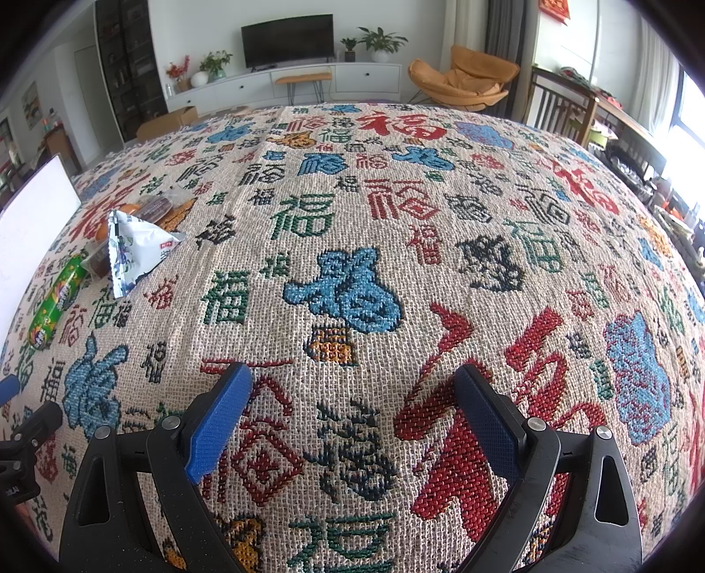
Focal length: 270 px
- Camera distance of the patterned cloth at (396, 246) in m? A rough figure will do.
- around 0.16 m
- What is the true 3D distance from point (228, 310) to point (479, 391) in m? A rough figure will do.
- around 0.13 m
